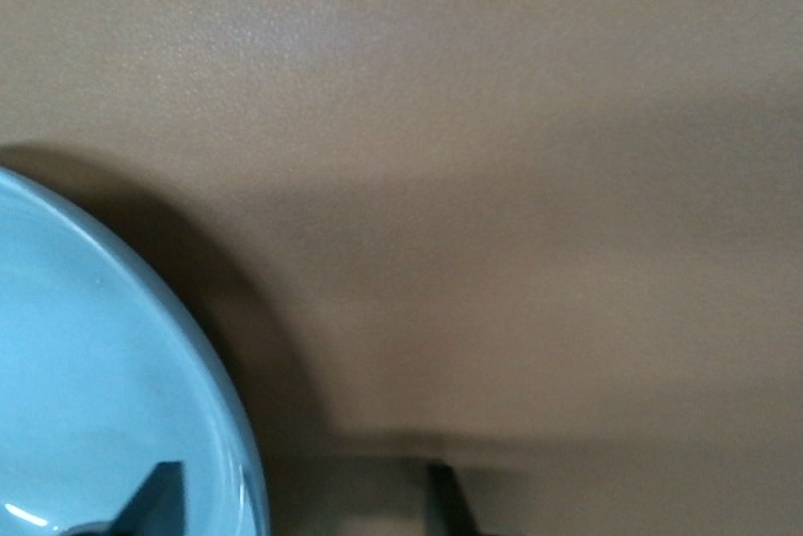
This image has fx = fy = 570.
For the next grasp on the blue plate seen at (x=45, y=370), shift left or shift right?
For the blue plate seen at (x=45, y=370), it's left.

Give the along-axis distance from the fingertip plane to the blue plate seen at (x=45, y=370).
1.6 cm more.

